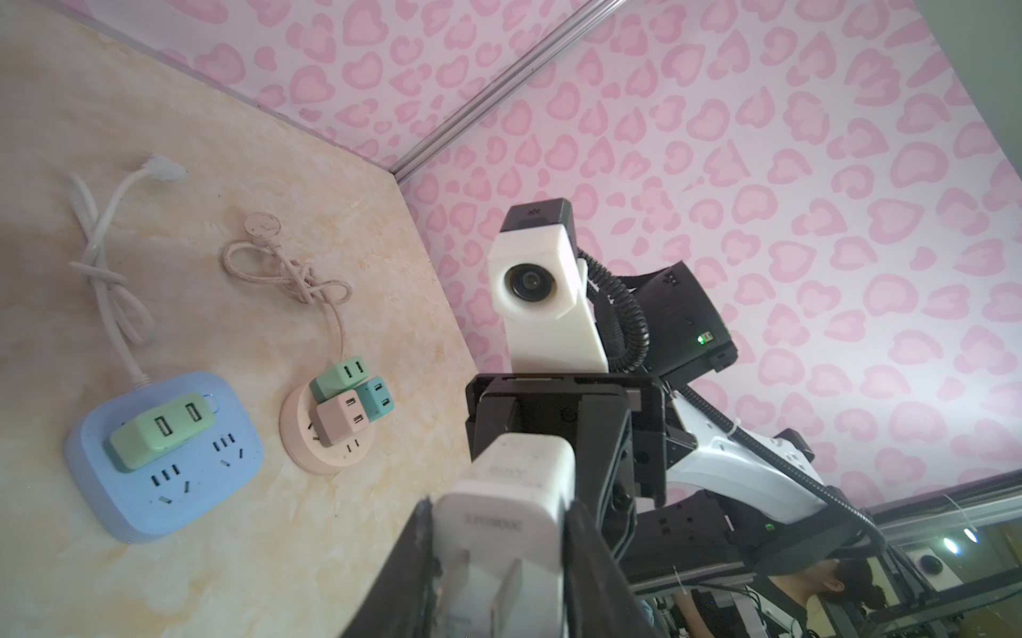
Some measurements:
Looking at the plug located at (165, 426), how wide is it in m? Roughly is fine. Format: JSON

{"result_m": 0.03}

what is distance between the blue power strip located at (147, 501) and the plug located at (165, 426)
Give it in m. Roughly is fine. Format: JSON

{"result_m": 0.06}

